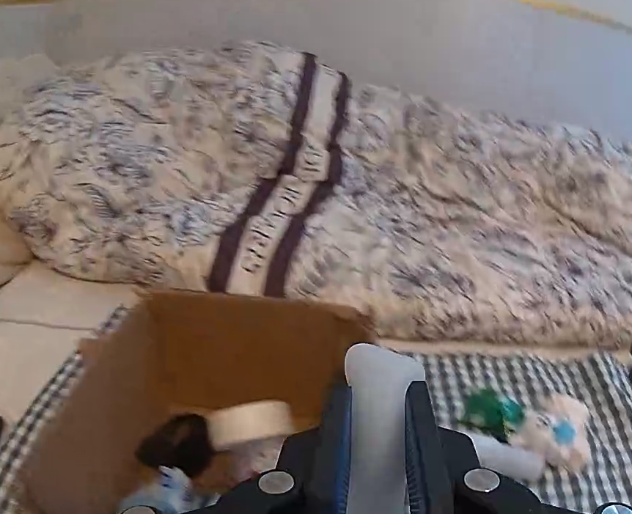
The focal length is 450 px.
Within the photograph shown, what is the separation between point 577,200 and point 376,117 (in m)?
0.46

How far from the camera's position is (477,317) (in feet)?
1.88

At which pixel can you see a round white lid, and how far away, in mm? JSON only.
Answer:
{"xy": [249, 422], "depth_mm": 363}

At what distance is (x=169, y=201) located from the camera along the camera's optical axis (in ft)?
2.47

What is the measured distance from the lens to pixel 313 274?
2.056 ft

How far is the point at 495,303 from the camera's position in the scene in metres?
0.58

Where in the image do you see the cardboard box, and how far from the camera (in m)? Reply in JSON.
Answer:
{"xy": [187, 366], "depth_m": 0.445}

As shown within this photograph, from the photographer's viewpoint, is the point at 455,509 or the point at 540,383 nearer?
the point at 455,509

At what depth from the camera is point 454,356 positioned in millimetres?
560

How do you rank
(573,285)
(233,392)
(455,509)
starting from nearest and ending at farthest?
(455,509) → (233,392) → (573,285)

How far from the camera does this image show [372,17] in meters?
1.14

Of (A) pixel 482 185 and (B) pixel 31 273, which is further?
(A) pixel 482 185

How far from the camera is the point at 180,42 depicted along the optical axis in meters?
1.25

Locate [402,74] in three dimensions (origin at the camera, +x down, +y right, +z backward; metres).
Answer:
(-0.521, 0.232, -1.194)

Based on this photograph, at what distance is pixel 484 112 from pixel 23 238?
1.00 m

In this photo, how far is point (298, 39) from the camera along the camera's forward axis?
1.20 m

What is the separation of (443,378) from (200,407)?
29.1cm

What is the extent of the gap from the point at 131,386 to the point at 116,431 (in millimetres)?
47

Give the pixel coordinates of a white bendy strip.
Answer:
[374, 476]

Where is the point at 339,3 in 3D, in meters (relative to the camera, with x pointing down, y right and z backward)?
(-0.721, 0.045, -1.141)
